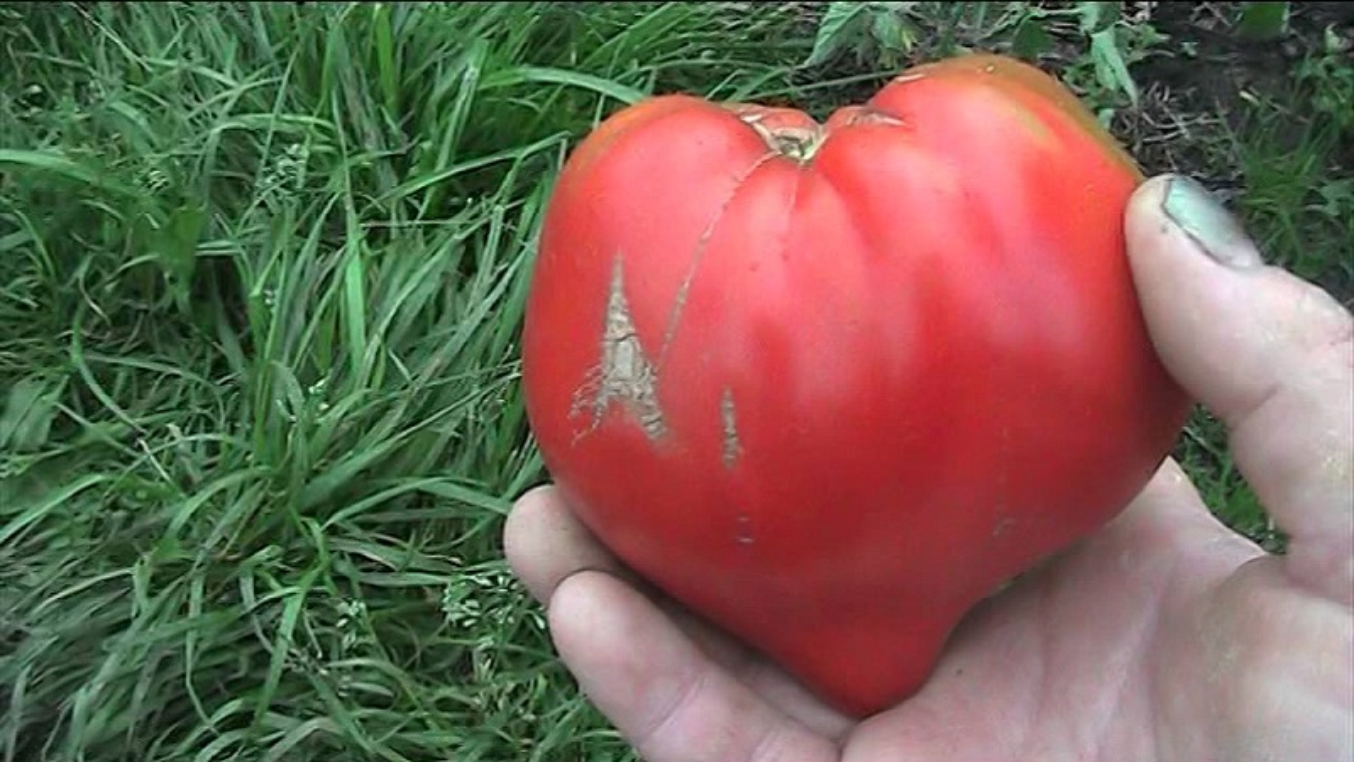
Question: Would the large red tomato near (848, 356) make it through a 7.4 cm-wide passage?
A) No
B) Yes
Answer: A)

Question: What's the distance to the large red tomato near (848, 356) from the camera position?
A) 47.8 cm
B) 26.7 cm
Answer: A)

